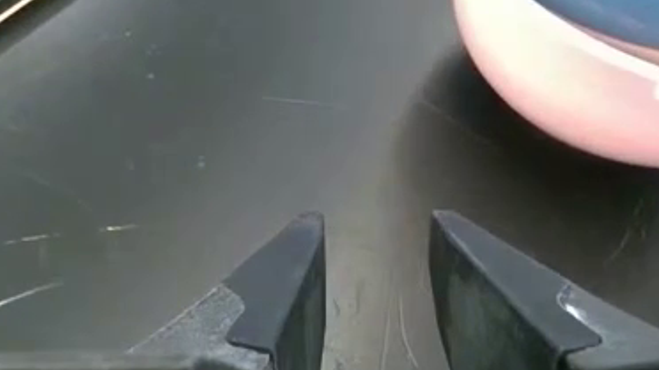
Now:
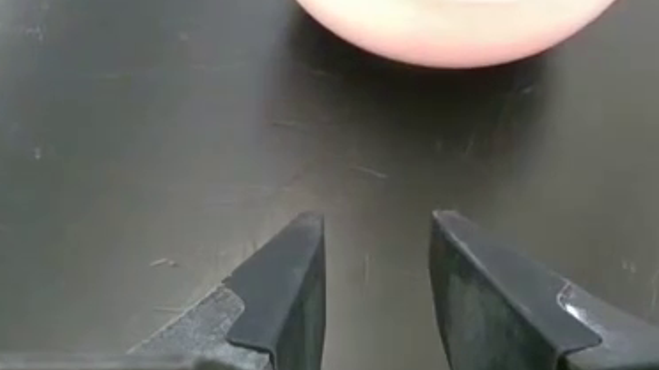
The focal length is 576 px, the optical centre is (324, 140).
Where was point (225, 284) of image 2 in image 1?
on the gripper
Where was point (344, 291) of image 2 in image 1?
hidden
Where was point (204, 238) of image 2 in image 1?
[351, 278]
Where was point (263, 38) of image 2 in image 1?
[422, 90]
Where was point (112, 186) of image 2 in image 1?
[268, 208]
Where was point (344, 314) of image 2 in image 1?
out of view
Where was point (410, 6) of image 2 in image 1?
[619, 97]
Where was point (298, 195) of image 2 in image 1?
hidden
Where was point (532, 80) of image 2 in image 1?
out of view
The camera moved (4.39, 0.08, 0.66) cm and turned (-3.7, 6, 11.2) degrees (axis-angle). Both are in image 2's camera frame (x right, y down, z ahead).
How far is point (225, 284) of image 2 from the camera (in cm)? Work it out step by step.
Match in image 1: it moves with the camera, so can't triangulate
Depth ≈ 7.5 cm
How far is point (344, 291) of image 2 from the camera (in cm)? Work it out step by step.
Match in image 1: hidden, so can't triangulate
Depth ≈ 21.9 cm
